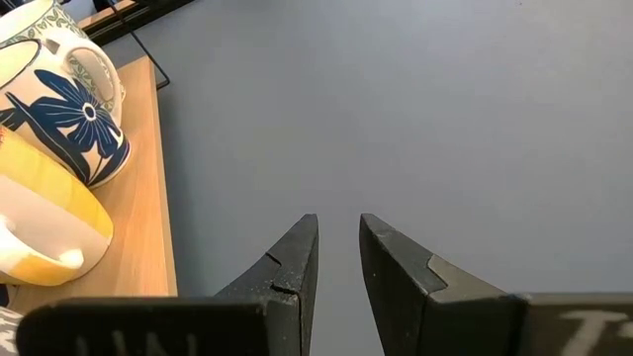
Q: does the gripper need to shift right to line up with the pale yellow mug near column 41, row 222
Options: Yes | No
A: No
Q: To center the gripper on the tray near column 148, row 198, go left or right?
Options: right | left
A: left
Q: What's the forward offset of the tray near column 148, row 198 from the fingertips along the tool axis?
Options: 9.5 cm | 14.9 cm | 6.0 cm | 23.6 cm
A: 14.9 cm
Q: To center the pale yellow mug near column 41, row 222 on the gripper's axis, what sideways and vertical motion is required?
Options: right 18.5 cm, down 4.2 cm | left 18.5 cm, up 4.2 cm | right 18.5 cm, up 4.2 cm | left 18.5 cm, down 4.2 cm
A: left 18.5 cm, down 4.2 cm
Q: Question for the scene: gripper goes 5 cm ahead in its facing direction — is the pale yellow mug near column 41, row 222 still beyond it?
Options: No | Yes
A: Yes
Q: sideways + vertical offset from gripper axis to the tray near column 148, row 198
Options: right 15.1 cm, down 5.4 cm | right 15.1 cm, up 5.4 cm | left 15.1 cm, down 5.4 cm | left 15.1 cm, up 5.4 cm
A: left 15.1 cm, down 5.4 cm
